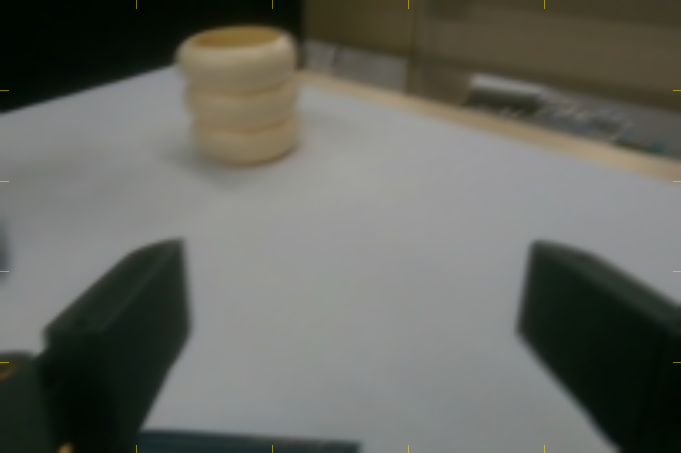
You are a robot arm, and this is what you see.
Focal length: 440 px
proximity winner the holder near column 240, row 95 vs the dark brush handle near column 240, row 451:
dark brush handle
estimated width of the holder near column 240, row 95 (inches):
4
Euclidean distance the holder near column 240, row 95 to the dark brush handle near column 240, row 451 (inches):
11
